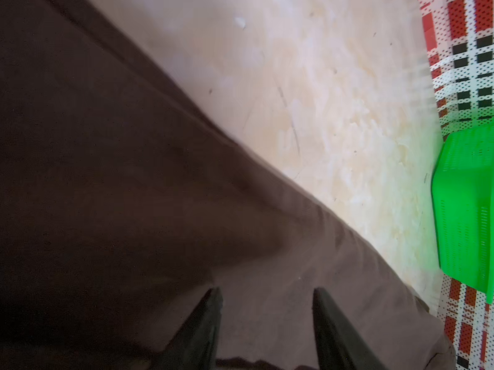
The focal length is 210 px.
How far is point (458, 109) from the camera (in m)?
0.502
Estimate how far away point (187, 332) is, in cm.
6.8
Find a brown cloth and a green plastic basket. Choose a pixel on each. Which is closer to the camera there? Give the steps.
Brown cloth: pixel (123, 210), depth ≈ 8.4 cm
Green plastic basket: pixel (468, 179), depth ≈ 38.5 cm
Depths: 8.4 < 38.5
Closer to the camera: brown cloth
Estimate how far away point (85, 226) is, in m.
0.077
